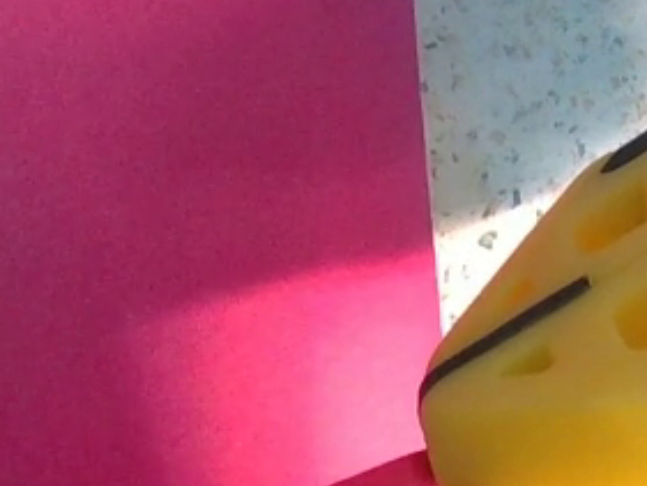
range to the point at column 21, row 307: 11.0 centimeters
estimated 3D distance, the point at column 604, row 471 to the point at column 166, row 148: 7.0 centimeters
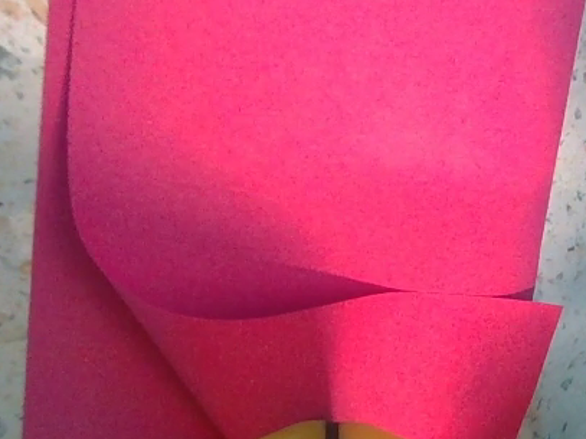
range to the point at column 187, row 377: 8.0 centimeters
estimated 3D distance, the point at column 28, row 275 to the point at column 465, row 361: 8.1 centimeters
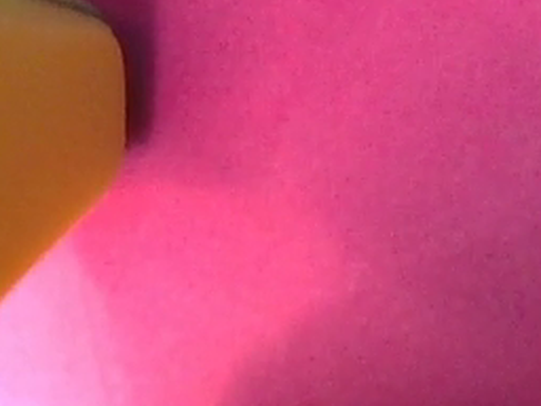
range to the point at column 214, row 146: 7.7 centimeters
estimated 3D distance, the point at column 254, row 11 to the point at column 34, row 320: 4.4 centimeters
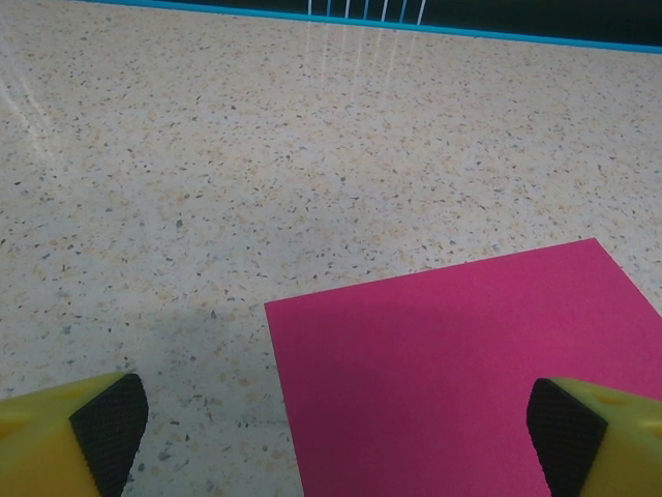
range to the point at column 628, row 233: 23.4 centimeters
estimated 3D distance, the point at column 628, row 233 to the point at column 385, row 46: 24.0 centimeters
